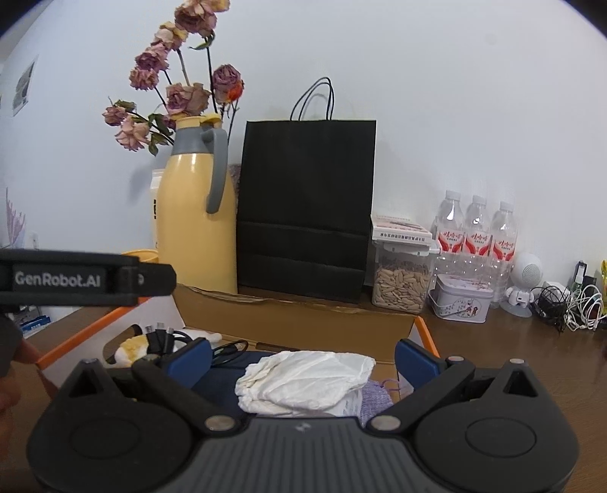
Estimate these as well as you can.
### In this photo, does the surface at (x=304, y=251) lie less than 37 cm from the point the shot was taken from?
no

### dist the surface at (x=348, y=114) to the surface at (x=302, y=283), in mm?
About 368 mm.

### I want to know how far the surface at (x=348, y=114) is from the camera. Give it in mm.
Depth: 521 mm.

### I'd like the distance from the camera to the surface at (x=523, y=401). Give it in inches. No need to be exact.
About 2 in from the camera.

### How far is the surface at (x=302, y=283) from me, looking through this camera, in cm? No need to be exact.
About 53 cm from the camera.

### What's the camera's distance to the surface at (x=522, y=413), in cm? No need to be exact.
Depth: 5 cm.

